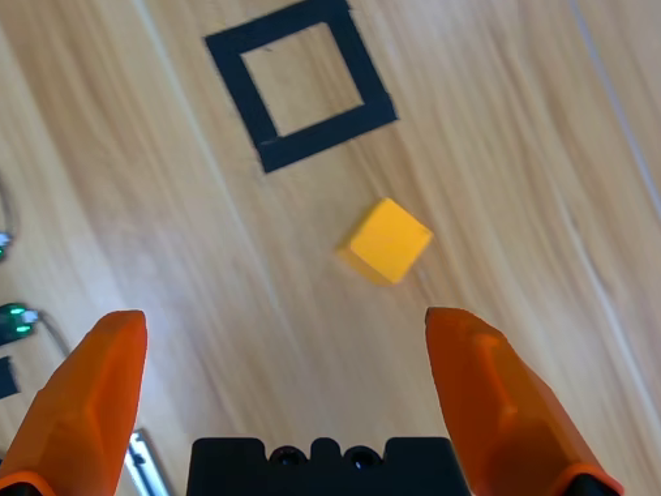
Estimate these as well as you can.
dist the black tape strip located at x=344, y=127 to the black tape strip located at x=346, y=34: 65 millimetres
